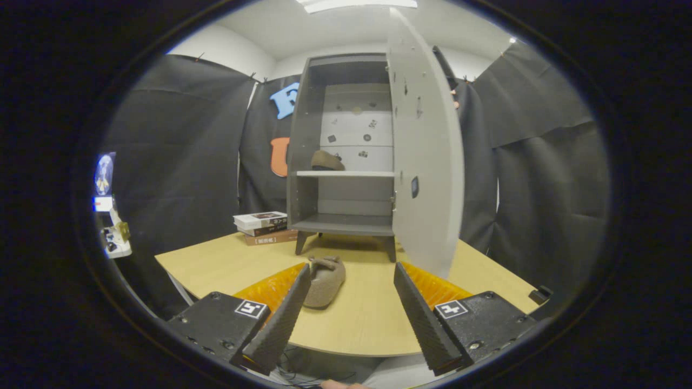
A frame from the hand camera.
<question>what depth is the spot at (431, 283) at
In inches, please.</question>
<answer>Approx. 4.2 inches.</answer>
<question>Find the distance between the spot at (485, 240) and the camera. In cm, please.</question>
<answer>Approx. 98.4 centimeters.</answer>
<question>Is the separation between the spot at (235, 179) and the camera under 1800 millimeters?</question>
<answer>Yes.</answer>
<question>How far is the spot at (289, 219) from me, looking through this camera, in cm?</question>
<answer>Approx. 57.5 centimeters.</answer>
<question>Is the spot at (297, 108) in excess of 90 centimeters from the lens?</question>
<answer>No.</answer>
